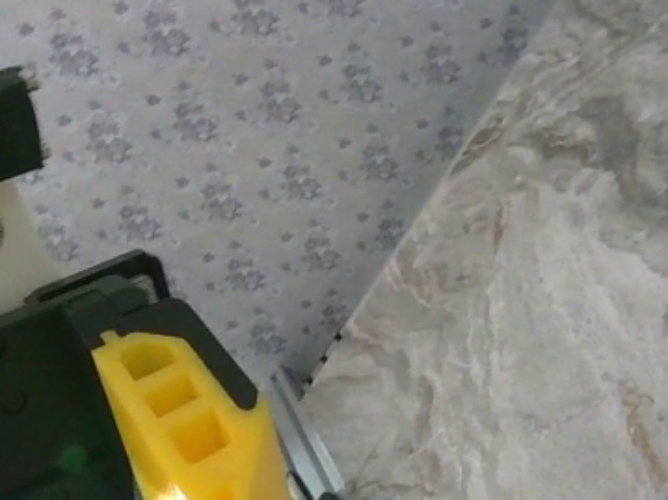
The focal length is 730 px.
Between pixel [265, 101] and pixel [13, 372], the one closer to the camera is pixel [13, 372].
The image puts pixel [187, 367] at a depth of 14.5cm.
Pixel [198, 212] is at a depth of 74.2cm.
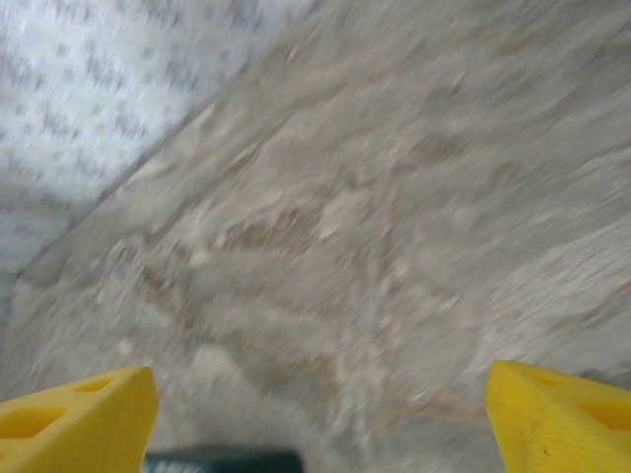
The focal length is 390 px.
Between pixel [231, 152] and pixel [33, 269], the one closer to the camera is pixel [231, 152].
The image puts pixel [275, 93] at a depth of 39.9cm.
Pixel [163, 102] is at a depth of 45.7cm.
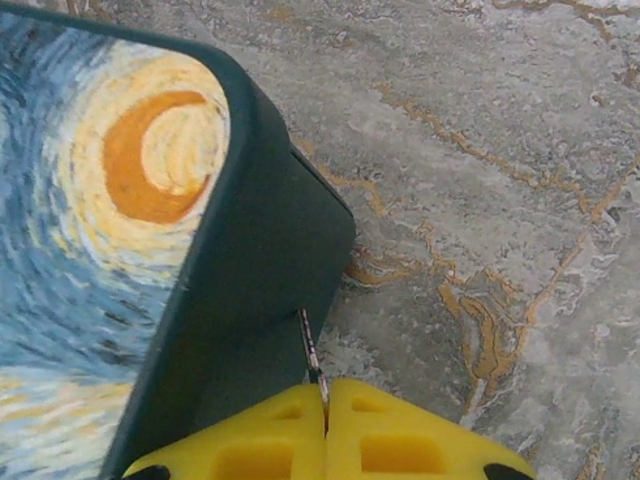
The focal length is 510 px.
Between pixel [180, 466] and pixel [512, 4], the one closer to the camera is pixel [180, 466].
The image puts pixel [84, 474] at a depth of 7.3cm.
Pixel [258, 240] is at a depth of 8.7cm.
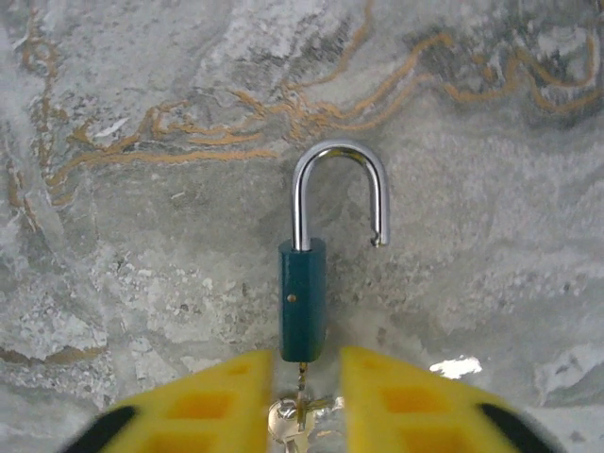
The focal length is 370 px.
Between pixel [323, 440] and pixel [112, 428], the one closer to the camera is pixel [112, 428].
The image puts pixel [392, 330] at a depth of 9.9cm.
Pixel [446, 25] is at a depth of 8.9cm.
